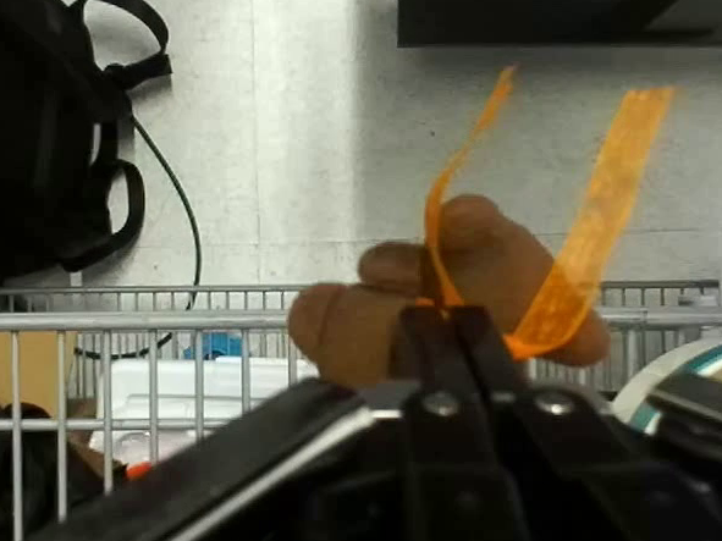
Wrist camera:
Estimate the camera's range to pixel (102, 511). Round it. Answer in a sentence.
The estimated depth of pixel (102, 511) from the camera is 4 in.

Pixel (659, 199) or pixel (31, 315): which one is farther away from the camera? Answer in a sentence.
In terms of distance to the camera, between pixel (659, 199) and pixel (31, 315) the larger belongs to pixel (659, 199).

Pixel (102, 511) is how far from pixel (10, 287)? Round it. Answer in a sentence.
Going straight from pixel (10, 287) to pixel (102, 511) covers 39 in.

